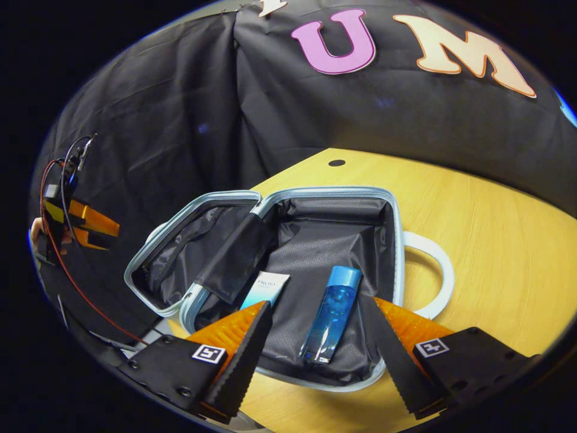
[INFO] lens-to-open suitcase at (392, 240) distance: 21.4 cm.
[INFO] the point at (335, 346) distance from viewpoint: 14.9 cm.
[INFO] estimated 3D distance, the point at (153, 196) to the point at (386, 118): 110.8 cm.
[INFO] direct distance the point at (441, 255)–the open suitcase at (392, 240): 6.9 cm.
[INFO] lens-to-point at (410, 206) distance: 34.2 cm.
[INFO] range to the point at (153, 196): 85.1 cm.
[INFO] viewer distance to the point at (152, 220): 89.5 cm.
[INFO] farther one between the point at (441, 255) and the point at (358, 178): The point at (358, 178).
